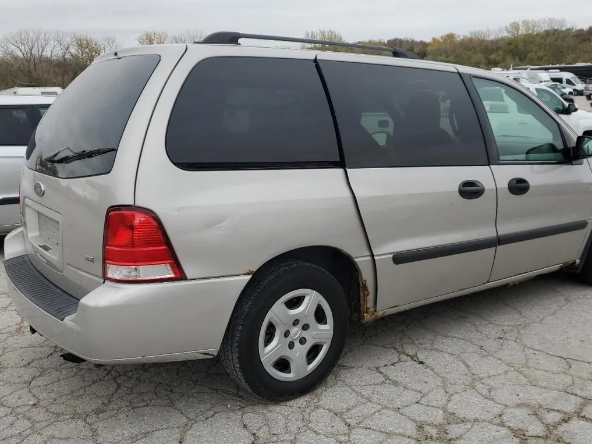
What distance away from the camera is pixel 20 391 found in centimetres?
305

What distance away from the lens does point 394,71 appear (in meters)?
3.31

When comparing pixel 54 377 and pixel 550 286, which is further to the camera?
pixel 550 286

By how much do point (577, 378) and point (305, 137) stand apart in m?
1.92

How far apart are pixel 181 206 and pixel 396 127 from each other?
1.35 meters

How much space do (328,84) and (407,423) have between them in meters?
1.70

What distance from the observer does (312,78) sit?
9.66 feet

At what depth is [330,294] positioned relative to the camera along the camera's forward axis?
285 centimetres

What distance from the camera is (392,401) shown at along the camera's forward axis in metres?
2.87

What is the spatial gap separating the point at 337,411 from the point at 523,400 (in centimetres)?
93

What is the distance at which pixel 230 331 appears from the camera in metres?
2.62

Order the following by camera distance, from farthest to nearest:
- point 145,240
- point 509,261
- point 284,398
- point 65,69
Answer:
point 65,69
point 509,261
point 284,398
point 145,240

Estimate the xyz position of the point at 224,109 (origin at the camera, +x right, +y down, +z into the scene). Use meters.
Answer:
(-0.32, -0.51, 2.62)

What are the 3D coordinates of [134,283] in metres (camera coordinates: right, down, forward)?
(-0.65, 0.25, 2.37)

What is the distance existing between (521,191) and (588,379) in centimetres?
118

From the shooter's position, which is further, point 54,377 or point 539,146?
point 539,146

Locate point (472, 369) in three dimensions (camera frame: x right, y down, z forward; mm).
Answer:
(978, 817, 3198)

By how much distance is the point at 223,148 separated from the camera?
2.57 m

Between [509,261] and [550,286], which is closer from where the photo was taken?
[509,261]

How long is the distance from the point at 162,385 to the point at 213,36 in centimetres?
182

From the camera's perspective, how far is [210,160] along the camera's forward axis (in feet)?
8.27

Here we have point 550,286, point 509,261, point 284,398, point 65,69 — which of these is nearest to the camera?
point 284,398

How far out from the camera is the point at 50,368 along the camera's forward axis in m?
3.32
